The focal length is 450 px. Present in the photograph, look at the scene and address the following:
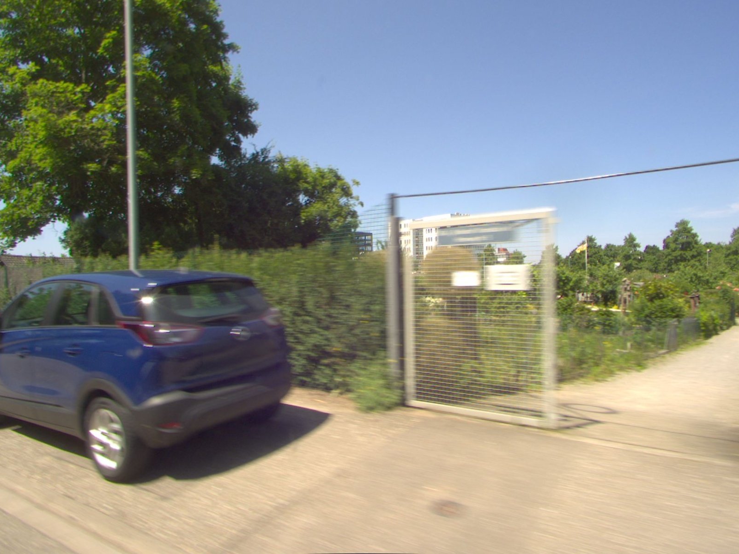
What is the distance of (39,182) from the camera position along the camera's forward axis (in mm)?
15828

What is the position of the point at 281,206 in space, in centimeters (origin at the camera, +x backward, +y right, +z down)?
(-2044, -395, -305)

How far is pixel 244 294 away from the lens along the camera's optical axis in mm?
4316

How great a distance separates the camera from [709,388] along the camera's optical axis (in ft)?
30.5

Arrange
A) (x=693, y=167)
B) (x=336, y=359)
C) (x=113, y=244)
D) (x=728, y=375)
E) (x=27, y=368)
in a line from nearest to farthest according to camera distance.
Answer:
(x=693, y=167), (x=27, y=368), (x=336, y=359), (x=728, y=375), (x=113, y=244)

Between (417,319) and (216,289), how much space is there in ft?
7.89

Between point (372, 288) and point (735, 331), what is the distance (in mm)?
30913

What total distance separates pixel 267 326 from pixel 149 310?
102 centimetres

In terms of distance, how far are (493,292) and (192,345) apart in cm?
2918

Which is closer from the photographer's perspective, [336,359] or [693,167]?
[693,167]

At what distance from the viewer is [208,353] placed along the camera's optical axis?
3.45 m

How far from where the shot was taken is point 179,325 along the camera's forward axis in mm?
3459

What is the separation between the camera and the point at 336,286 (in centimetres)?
562

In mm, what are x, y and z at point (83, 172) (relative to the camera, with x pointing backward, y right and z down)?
(-14139, -8992, -3160)

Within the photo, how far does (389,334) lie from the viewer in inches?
207

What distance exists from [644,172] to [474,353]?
352 centimetres

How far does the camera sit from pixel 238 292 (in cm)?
430

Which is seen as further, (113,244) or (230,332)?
(113,244)

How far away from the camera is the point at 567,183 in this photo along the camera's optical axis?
4193mm

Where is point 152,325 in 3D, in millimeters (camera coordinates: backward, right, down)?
(-3295, -1592, 343)

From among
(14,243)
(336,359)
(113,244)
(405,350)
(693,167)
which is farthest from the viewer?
(14,243)

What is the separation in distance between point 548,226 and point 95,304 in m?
4.29

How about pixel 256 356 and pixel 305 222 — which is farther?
pixel 305 222
